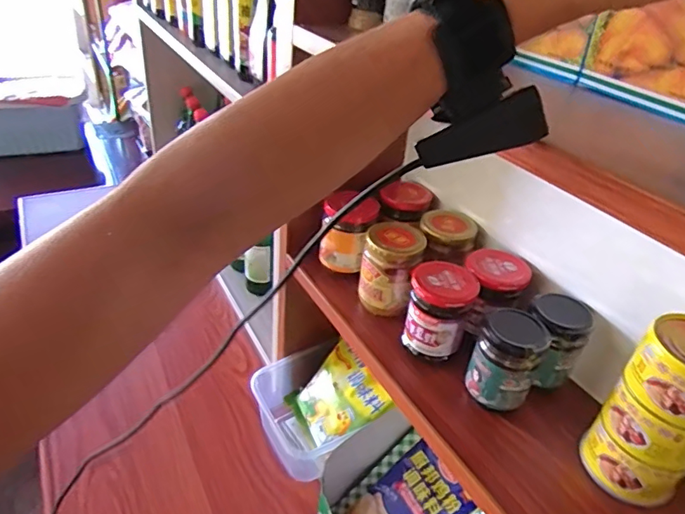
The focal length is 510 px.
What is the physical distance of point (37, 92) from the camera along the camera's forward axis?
1425 millimetres

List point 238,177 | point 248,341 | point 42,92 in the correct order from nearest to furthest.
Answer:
point 238,177 < point 248,341 < point 42,92

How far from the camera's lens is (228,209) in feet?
0.750

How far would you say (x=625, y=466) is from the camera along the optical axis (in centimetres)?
40.2

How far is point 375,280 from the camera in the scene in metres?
0.549

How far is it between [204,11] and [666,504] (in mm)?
863

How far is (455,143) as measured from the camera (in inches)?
10.98

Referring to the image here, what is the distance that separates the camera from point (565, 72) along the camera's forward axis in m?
0.416

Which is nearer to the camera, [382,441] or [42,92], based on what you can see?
[382,441]

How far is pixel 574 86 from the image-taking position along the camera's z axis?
0.414 metres

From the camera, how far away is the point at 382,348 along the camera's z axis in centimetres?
55.1

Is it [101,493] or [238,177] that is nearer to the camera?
[238,177]

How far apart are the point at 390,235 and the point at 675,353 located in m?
0.281

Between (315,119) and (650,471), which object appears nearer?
(315,119)

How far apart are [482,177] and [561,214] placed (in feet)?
0.449

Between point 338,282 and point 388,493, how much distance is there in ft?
0.881

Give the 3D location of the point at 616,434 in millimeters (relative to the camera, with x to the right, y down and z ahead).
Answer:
(217, 140, 401)

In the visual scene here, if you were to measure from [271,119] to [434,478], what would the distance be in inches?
20.76

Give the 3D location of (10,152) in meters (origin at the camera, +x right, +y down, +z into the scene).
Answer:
(-0.909, -0.286, 1.389)

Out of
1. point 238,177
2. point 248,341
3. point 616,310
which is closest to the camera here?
point 238,177

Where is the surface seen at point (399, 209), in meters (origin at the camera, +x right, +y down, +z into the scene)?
(0.070, -0.058, 0.622)

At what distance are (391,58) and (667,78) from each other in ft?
0.780

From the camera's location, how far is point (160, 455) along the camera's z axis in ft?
2.335
